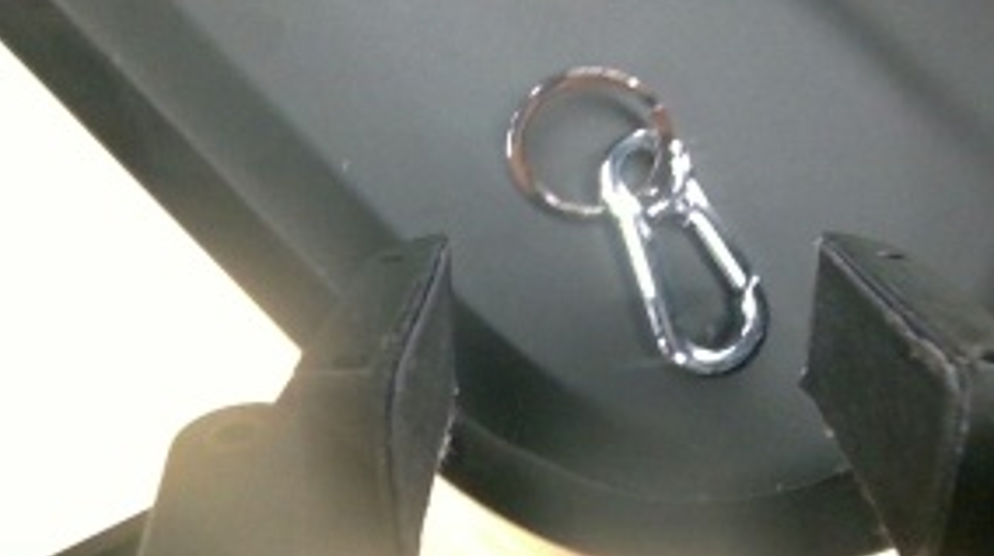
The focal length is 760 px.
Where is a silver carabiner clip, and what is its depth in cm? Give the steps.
Location: (652, 204)
Edges: (639, 130), (728, 370)
Apparent size = sqrt((728 - 639)^2 + (370 - 130)^2) = 256 px
Real size: about 5.1 cm
Depth = focal length * real size / apparent size = 760 * 5.1 / 256 = 15.1 cm
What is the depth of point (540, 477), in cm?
14.8
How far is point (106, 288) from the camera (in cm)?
15.0
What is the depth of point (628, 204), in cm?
14.9
